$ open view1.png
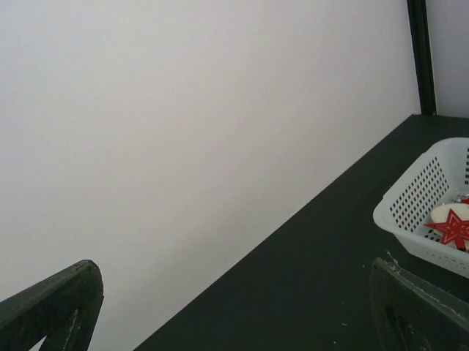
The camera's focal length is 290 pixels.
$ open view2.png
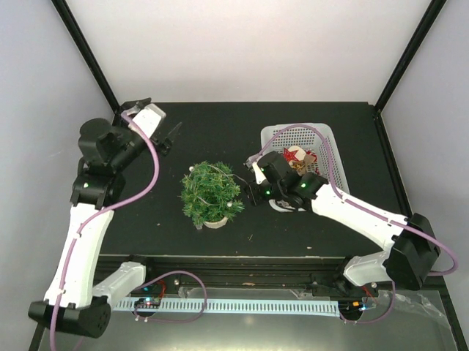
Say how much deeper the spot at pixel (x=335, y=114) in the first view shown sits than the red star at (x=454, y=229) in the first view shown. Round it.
Roughly 0.23m.
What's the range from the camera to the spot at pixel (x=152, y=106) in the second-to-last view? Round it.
Roughly 0.51m.
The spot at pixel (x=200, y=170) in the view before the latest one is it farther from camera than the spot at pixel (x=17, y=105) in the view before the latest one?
Yes.
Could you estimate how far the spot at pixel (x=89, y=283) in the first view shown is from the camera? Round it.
Roughly 0.09m.
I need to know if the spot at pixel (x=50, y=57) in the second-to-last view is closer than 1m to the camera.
Yes.
